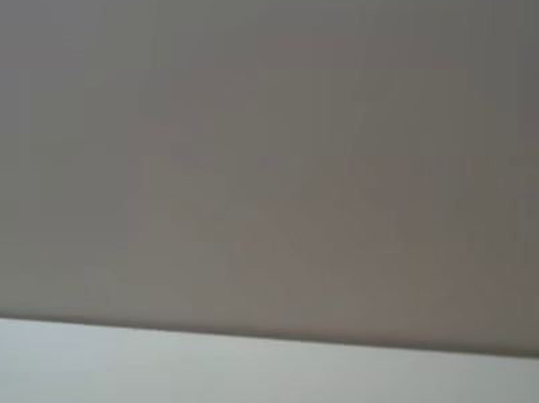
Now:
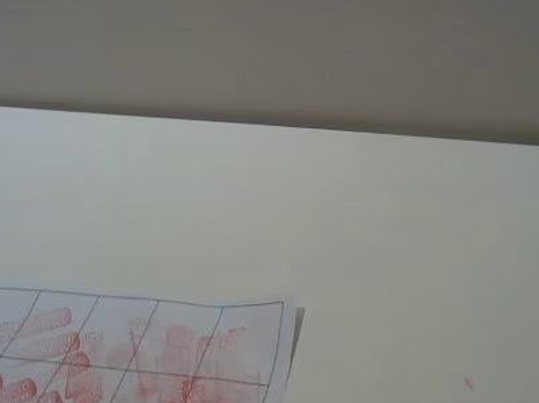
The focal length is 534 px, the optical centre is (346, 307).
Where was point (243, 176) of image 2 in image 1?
[273, 376]
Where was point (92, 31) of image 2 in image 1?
[165, 278]
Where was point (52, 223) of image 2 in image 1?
out of view
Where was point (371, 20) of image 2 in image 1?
[362, 278]
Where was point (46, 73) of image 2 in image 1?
[119, 303]
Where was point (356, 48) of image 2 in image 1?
[351, 293]
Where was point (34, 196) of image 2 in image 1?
[115, 390]
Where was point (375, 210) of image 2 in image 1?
[371, 397]
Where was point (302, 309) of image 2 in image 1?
out of view
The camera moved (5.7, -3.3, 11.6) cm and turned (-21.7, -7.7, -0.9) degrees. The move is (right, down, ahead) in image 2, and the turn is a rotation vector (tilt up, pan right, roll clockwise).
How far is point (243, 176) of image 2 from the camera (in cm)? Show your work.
Same point in image 1: (273, 376)
Lens distortion: small
Corrected for the turn = (273, 376) rotated by (21.7, 7.7, 0.9) degrees = (346, 170)
Shift in x = 346 − 243 = 103 px
Pixels from centre = 346 − 346 = 0 px
Depth = (focal length × move right − pixels from centre × move ahead) ÷ shift = (534 × 5.7 − 0 × 11.6) ÷ 103 = (3043.8 − 0) ÷ 103 = 3043.8 ÷ 103 = 29.6 cm
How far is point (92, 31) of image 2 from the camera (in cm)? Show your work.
Same point in image 1: (165, 278)
Lens distortion: small
Corrected for the turn = (165, 278) rotated by (21.7, 7.7, 0.9) degrees = (231, 63)
Shift in x = 231 − 92 = 139 px
Pixels from centre = 231 − 346 = -115 px
Depth = (focal length × move right − pixels from centre × move ahead) ÷ shift = (534 × 5.7 − (-115) × 11.6) ÷ 139 = (3043.8 − (-1334)) ÷ 139 = 4377.8 ÷ 139 = 31.5 cm
